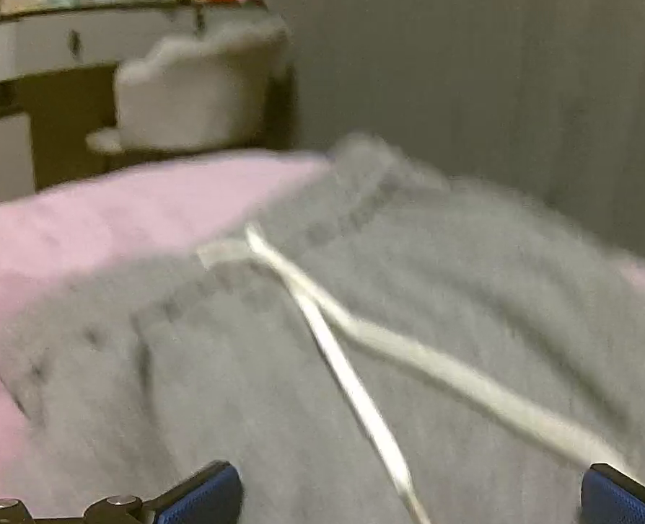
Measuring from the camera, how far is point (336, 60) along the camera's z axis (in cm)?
156.9

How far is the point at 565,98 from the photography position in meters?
1.09

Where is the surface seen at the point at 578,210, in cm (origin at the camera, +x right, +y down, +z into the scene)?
(57.9, -13.2, 114.1)

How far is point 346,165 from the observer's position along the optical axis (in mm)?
486

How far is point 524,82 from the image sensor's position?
3.785 ft

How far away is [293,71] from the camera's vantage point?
1.73 meters

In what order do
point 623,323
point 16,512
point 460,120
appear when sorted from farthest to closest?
point 460,120 > point 623,323 > point 16,512

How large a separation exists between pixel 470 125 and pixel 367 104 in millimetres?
342

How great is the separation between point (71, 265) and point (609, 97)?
42.58 inches

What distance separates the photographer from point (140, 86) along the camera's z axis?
134.9 centimetres

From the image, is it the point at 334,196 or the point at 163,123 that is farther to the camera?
the point at 163,123

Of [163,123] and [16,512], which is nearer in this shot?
[16,512]

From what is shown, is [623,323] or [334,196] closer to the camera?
[623,323]

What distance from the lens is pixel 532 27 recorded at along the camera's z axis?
1.10m

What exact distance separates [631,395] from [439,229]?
0.20 m

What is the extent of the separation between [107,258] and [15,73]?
1.26 m

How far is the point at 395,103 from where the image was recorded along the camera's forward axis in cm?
144.1

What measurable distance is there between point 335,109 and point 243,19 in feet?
1.61

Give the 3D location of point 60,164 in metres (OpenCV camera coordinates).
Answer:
(-0.774, -0.305, 1.449)

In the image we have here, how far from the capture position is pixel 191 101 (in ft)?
4.58

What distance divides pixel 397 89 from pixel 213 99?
0.49m

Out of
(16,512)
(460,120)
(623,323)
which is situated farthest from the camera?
(460,120)

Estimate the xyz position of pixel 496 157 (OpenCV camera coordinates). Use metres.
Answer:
(0.416, -0.265, 1.263)
